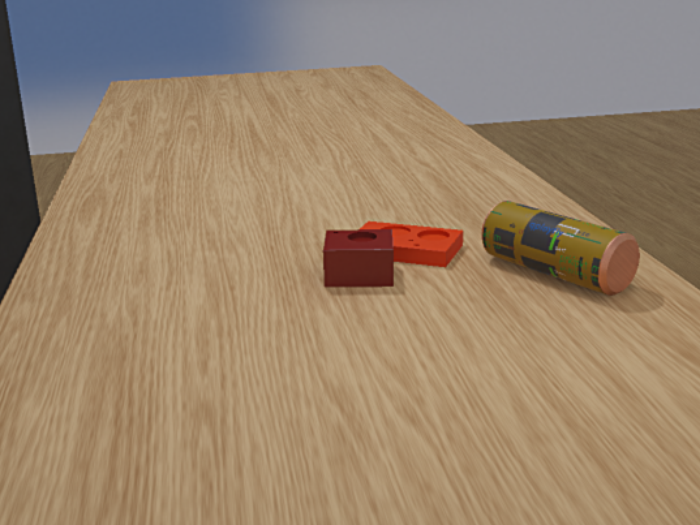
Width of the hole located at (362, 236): 3 centimeters
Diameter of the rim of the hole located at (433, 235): 3 centimeters
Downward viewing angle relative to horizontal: 21°
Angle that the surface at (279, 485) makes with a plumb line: 90°
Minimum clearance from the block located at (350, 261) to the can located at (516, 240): 8 centimeters
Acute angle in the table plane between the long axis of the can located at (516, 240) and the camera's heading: 39°
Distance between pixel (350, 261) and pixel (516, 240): 15 centimeters
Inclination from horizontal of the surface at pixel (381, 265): 90°
